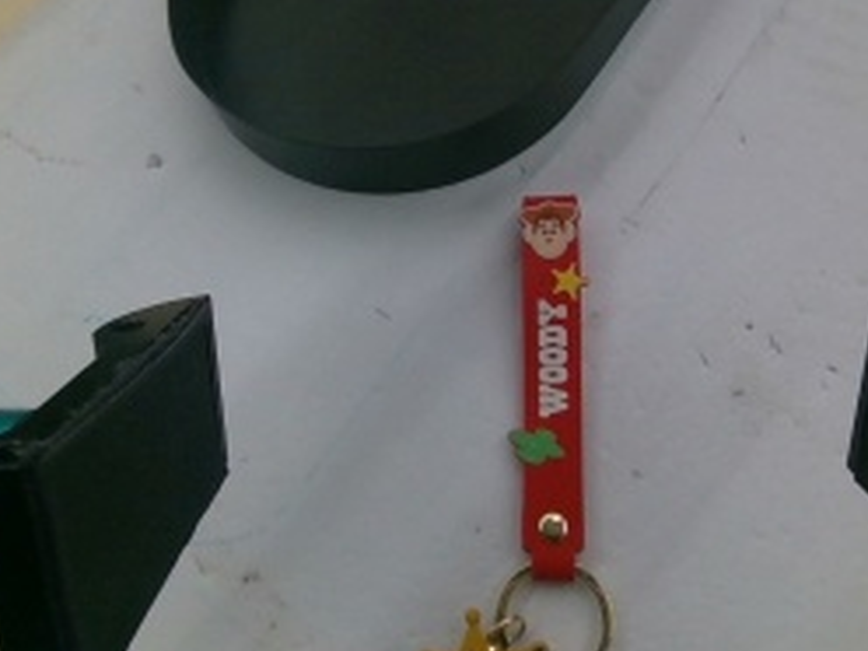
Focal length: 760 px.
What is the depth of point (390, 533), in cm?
20.8
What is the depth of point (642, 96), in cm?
25.1
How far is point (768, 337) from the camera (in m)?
0.218
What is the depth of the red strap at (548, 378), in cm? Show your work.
Real span ≈ 10.6 cm
Edge pixels: (546, 579), (551, 197)
Span in the image = √((551 − 546)² + (579 − 197)²) = 382 px
Distance = focal length × real span / span in the image = 760 × 10.6 / 382 = 21.1 cm
